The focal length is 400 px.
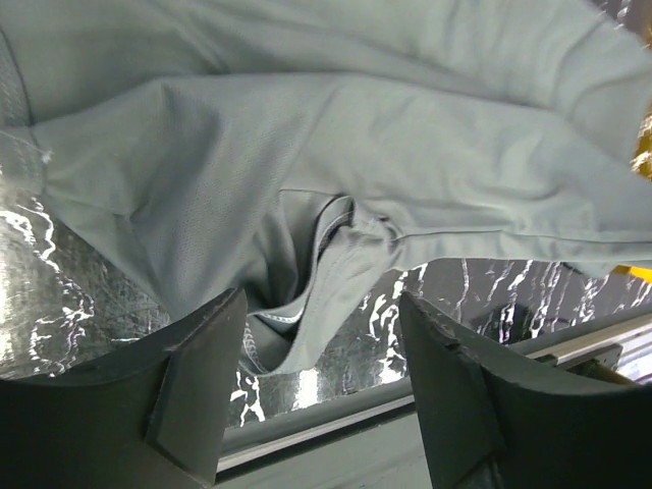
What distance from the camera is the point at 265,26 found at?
0.200 m

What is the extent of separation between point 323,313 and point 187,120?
13.8 cm

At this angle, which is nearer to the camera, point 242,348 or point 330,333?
point 242,348

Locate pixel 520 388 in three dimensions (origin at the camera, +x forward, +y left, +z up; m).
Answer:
(0.061, -0.030, -0.022)

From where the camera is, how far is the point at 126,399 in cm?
6.2

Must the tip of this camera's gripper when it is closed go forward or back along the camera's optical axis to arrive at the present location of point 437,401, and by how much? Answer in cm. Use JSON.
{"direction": "back", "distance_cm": 4.8}

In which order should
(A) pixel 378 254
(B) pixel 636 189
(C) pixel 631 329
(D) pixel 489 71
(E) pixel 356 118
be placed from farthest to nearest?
(C) pixel 631 329
(B) pixel 636 189
(D) pixel 489 71
(A) pixel 378 254
(E) pixel 356 118

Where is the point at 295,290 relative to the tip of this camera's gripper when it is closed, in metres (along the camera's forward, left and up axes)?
(0.079, 0.016, -0.005)

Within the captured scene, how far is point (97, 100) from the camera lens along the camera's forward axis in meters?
0.173

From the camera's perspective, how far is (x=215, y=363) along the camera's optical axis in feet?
0.358

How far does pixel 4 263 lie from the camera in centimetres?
17.4

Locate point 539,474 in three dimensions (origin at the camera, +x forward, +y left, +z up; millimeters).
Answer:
(58, -31, -33)

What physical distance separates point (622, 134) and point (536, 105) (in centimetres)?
16.3

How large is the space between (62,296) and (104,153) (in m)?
0.077

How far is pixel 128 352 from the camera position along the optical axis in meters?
0.085

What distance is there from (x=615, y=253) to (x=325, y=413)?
0.300m

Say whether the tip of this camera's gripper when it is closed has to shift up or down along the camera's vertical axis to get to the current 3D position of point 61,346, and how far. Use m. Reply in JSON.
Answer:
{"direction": "down", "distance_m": 0.030}

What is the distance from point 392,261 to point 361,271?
28 millimetres

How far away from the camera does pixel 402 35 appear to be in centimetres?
24.2

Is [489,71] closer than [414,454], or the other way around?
[489,71]

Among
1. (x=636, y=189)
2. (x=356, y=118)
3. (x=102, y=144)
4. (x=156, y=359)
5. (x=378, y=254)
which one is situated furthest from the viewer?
(x=636, y=189)

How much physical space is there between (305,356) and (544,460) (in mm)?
189

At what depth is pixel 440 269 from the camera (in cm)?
32.8

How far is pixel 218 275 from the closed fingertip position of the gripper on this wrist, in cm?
6.1

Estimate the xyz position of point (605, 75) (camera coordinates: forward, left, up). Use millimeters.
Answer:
(366, -259, 161)

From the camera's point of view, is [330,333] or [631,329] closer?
[330,333]

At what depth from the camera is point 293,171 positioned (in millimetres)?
230
